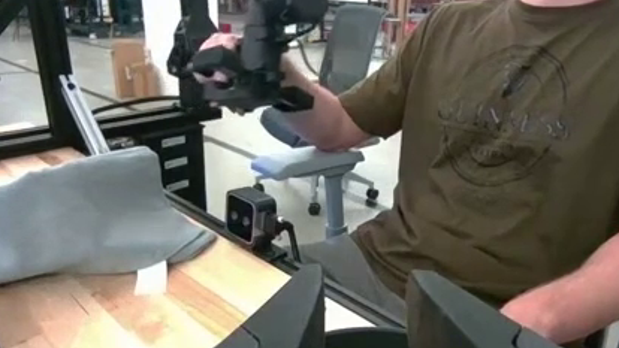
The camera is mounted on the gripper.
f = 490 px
Measure pixel [603, 72] to the person at [543, 123], straight line.
A: 4 cm
B: 2 cm
C: 17 cm
D: 8 cm
Answer: D
So how far away from us is the person at [543, 123] in this picture?
A: 86 cm
B: 56 cm
Answer: B
Work out which of pixel [491, 317] and pixel [159, 208] is closer to the camera.
A: pixel [159, 208]
B: pixel [491, 317]
Answer: B
Figure out whether pixel [603, 72] or pixel [178, 262] is nearer the camera.
A: pixel [178, 262]
B: pixel [603, 72]
Answer: A
For pixel [262, 278] and pixel [504, 329], which is farther from the camera?
A: pixel [262, 278]
B: pixel [504, 329]
Answer: A
Say whether pixel [347, 300] is located less than 26 cm from the camera that shot this.
A: Yes
B: No
Answer: B
I'm wondering how far pixel [262, 278] is from pixel [504, 329].
A: 38 cm
B: 71 cm
Answer: A
